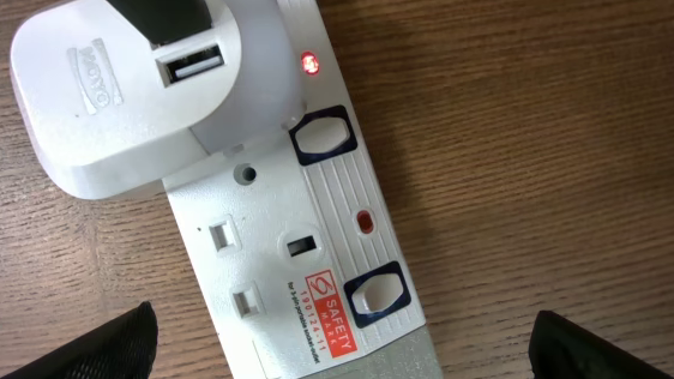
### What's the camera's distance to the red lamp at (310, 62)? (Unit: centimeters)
about 11.8 centimeters

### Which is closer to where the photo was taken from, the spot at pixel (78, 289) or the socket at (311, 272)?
the socket at (311, 272)

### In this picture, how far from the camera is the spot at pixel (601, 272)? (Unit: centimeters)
about 14.6 centimeters

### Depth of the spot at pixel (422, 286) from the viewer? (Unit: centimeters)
about 14.7 centimeters

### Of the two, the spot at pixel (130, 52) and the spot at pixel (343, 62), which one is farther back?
the spot at pixel (343, 62)

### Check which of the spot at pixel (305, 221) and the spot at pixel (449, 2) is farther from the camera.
the spot at pixel (449, 2)

